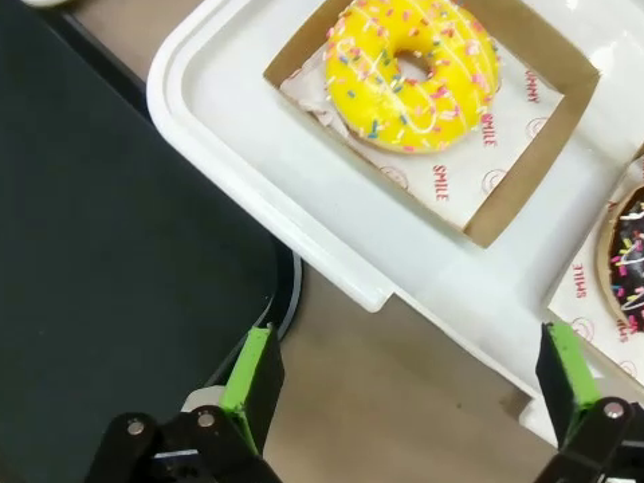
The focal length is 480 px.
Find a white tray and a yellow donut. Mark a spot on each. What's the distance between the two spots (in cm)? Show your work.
White tray: pixel (293, 176), depth ≈ 25.6 cm
Yellow donut: pixel (400, 114), depth ≈ 23.6 cm
Offset across the image ≈ 6.5 cm
Depth offset = 25.6 − 23.6 = 2.0 cm
Distance = √(offset across the image² + depth offset²) = √(6.5² + 2.0²) = 6.8 cm
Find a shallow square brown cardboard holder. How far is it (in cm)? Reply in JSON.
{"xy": [507, 18], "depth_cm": 27.1}
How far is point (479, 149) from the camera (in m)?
0.27
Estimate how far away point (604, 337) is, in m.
0.26
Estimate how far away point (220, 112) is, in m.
0.25
